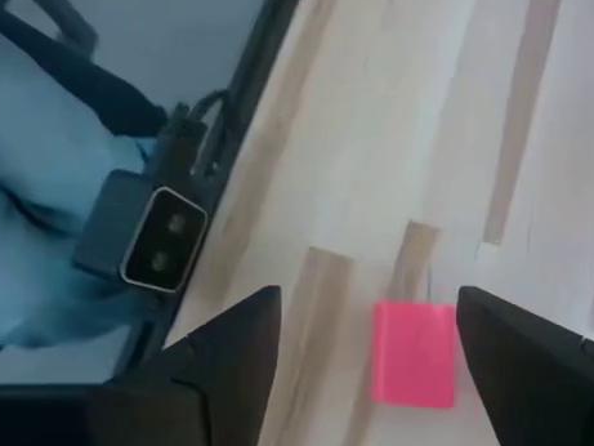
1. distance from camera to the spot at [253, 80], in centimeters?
Close to 24.4cm.
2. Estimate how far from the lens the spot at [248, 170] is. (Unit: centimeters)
22.9cm, roughly.
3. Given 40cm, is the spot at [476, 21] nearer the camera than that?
yep
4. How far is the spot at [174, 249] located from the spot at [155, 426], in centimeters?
Straight line: 15.4cm.
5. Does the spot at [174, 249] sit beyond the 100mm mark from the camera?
yep
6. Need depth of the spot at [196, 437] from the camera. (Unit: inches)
Roughly 2.3in.
